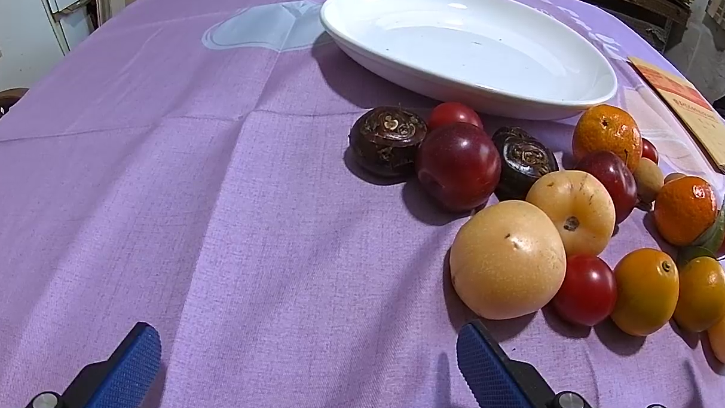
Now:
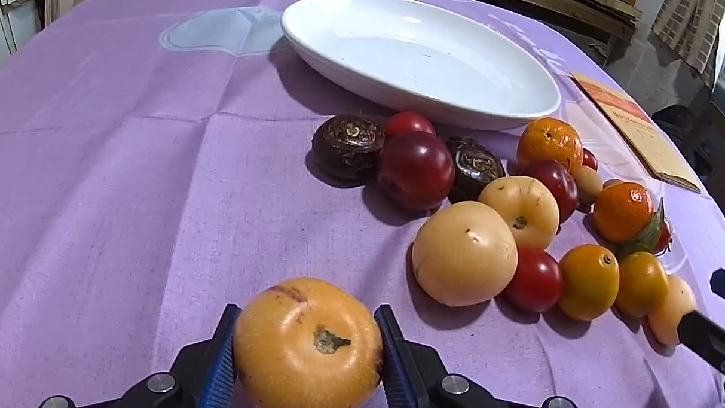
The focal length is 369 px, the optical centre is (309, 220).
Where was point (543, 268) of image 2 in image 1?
[594, 276]
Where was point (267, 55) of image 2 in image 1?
[309, 50]
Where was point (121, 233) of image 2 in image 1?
[150, 234]
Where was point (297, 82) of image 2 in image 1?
[339, 76]
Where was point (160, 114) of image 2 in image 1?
[198, 113]
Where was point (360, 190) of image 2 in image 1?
[400, 188]
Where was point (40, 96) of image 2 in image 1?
[83, 99]
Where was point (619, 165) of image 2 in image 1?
[681, 158]
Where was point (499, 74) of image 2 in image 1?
[554, 60]
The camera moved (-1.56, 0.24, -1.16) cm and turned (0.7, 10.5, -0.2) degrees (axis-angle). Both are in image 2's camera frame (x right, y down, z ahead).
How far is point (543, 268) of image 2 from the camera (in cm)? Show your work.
In image 1: (594, 276)
Lens distortion: too large to triangulate
Depth by eye ≈ 14.1 cm
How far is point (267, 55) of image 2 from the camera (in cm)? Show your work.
In image 1: (309, 50)
Lens distortion: too large to triangulate
Depth by eye ≈ 30.3 cm
